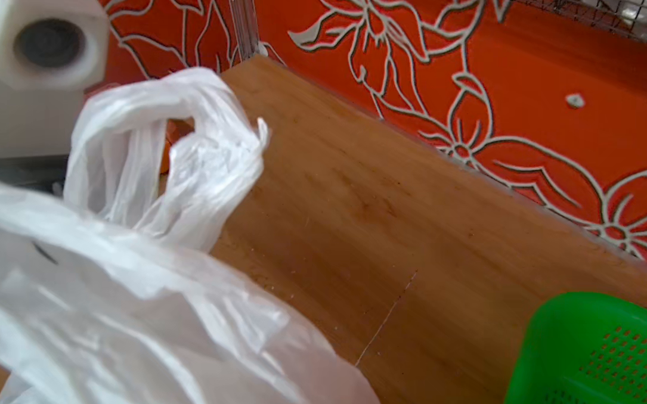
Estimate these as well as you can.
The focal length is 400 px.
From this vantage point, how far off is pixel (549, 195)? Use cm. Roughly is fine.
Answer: Estimated at 55 centimeters.
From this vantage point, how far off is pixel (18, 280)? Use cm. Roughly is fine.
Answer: Estimated at 8 centimeters.
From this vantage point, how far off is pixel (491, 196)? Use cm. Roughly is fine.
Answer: Estimated at 56 centimeters.
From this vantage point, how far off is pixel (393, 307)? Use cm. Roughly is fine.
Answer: Estimated at 45 centimeters.
